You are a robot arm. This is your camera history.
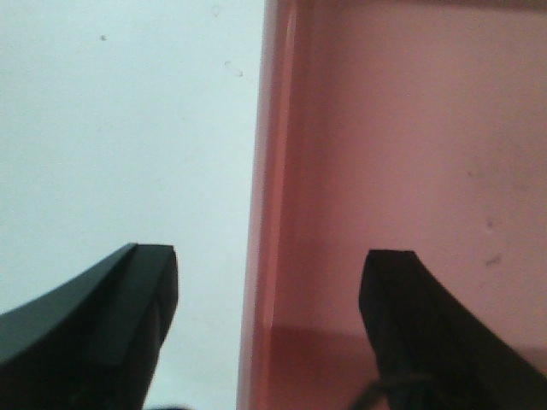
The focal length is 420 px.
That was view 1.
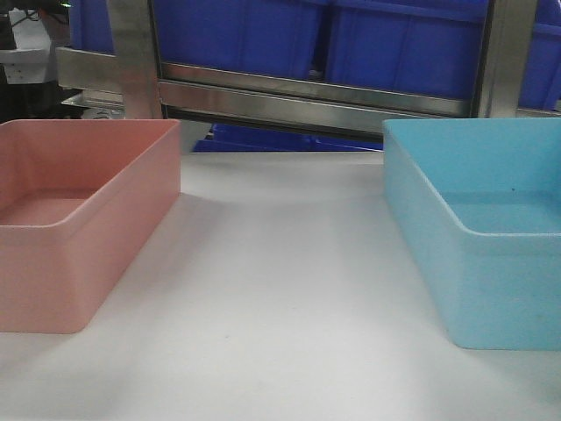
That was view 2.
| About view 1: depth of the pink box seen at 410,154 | 0.25 metres |
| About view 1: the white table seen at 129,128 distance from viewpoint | 0.27 metres |
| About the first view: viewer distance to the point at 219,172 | 0.26 metres |
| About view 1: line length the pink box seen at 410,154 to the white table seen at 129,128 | 0.17 metres |
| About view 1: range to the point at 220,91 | 0.26 metres |
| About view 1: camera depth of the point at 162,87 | 0.26 metres |
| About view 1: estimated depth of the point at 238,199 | 0.27 metres |
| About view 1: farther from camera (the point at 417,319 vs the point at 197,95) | the point at 197,95 |
